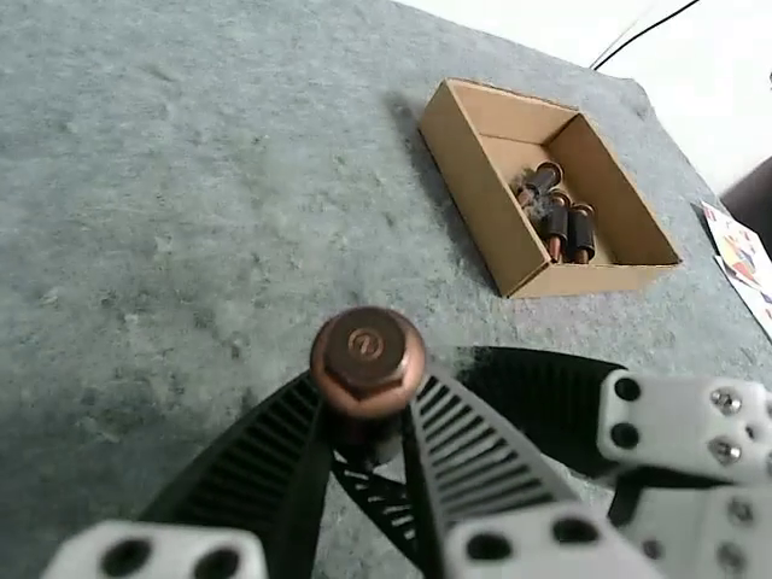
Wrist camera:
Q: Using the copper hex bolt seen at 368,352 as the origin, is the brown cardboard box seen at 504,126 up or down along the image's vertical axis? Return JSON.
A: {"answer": "up"}
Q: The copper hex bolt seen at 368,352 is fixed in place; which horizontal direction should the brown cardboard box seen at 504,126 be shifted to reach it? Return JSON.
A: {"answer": "left"}
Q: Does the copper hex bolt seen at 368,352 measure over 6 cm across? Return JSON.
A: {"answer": false}
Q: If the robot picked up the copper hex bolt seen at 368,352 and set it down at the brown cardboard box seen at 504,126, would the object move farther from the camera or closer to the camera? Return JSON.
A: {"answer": "farther"}
